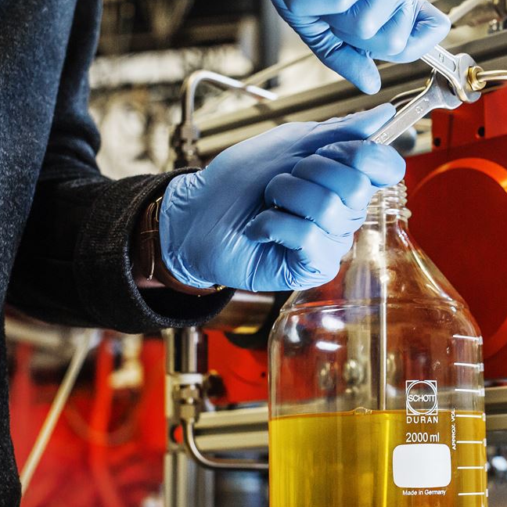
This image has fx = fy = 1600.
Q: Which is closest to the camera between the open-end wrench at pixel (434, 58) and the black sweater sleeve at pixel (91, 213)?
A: Going with the open-end wrench.
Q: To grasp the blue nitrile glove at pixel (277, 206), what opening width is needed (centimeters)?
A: Best guess: 9.5cm.
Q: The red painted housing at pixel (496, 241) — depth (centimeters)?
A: The camera is 104.5cm from the red painted housing at pixel (496, 241).
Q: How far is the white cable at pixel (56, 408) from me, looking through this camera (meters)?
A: It's 1.728m away.
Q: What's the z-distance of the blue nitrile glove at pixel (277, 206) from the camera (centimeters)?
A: Looks like 94.1cm.
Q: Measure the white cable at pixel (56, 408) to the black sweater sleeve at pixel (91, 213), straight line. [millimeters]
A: approx 717mm
